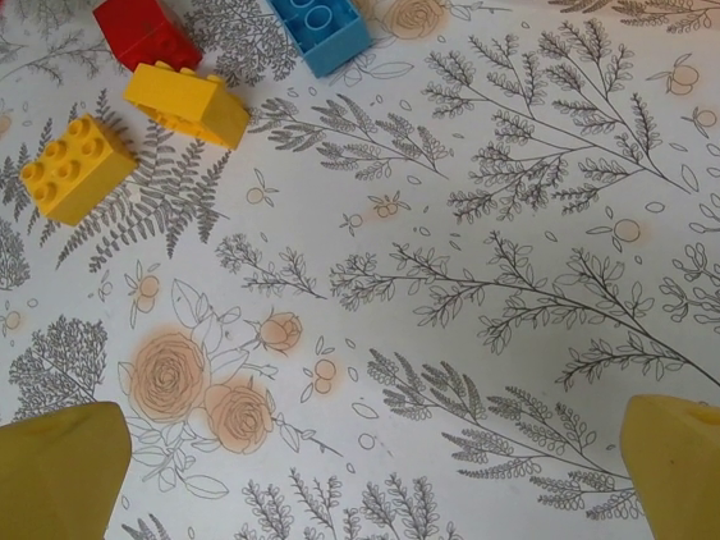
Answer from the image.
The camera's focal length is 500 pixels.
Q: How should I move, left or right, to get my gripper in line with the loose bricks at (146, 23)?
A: Left.
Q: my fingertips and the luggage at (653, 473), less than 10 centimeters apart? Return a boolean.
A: Not in this picture.
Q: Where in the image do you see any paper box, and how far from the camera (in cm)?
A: Paper box not visible.
